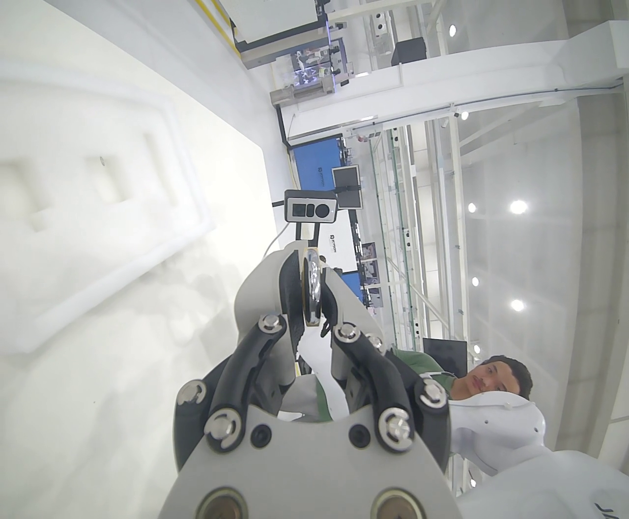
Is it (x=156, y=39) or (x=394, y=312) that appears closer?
(x=156, y=39)

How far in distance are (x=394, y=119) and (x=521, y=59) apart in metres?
1.727

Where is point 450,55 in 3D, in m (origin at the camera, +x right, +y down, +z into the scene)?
(1.917, -2.937, 2.982)

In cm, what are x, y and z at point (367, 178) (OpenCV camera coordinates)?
(133.5, -212.0, 539.2)

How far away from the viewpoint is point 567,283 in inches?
115.53

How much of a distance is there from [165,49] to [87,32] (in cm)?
188.9

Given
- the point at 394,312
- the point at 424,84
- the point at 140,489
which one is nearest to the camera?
the point at 140,489

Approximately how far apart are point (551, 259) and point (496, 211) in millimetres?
1174

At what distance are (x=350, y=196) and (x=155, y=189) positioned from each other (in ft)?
7.593

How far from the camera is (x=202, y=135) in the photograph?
1.550 ft

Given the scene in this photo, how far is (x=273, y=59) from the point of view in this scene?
8.996 feet

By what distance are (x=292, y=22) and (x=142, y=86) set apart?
317.0 centimetres

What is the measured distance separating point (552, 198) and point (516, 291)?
1561 millimetres

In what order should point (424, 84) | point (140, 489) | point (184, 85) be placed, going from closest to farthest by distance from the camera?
point (140, 489), point (184, 85), point (424, 84)

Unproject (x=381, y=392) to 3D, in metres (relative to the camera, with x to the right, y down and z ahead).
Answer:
(0.021, 0.036, 0.069)

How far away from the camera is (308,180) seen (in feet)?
14.424

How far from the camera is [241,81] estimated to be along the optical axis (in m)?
2.650

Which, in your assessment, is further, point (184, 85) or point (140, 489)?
point (184, 85)

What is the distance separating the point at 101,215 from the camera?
0.227 metres

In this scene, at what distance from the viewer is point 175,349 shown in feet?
1.128

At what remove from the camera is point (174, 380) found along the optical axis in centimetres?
33.4

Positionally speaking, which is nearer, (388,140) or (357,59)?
(357,59)

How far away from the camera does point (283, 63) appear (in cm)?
369.5
